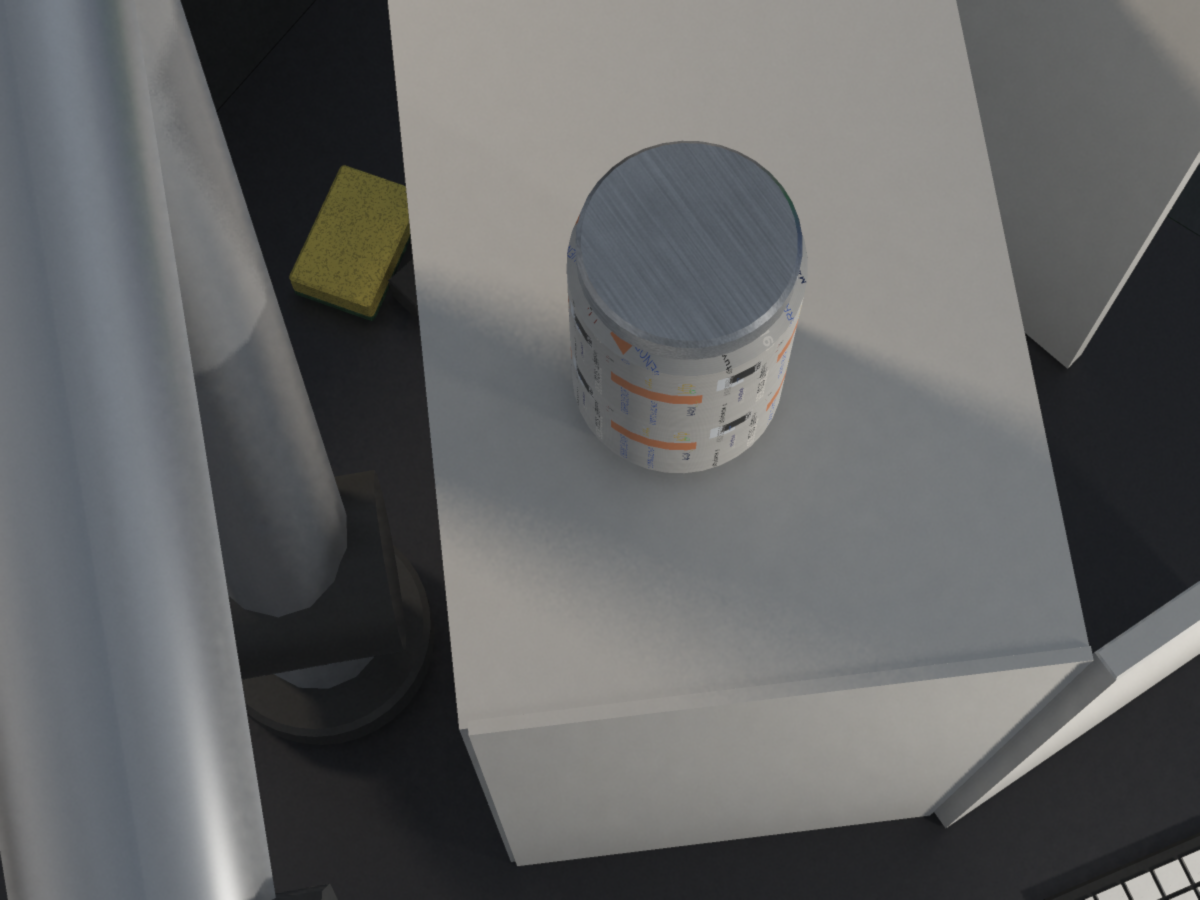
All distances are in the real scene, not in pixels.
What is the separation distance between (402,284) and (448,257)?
0.436 meters

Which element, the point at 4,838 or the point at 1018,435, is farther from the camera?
the point at 1018,435

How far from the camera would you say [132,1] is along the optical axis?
1.967ft

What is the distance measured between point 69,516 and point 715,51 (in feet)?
1.392

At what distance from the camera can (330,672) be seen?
115.0 cm

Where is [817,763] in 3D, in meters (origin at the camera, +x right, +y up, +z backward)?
(0.106, -0.152, -0.949)

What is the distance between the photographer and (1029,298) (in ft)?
4.095

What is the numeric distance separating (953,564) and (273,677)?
20.56 inches

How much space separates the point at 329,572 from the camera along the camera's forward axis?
103.0cm

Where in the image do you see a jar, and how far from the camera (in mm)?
(683,304), 688 mm

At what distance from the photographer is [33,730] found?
56.6 cm

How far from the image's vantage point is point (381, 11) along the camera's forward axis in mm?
1373

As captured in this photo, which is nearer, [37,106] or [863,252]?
[37,106]

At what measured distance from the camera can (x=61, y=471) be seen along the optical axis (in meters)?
0.562

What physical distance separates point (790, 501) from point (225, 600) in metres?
0.285

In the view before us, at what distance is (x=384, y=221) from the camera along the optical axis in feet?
4.235

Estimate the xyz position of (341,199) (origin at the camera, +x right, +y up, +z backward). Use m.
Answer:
(-0.171, 0.166, -1.296)

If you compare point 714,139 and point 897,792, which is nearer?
point 714,139
